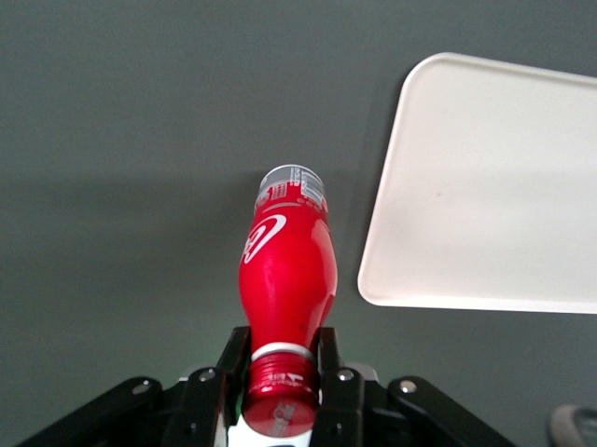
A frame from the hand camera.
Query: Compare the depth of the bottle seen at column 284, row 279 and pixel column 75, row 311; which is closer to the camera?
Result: bottle seen at column 284, row 279
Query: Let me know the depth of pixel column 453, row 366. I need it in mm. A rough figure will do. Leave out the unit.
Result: 484
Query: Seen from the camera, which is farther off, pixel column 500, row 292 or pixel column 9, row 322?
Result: pixel column 500, row 292
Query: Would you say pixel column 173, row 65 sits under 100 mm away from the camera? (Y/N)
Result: N
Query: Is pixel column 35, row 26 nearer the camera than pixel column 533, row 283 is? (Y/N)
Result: Y
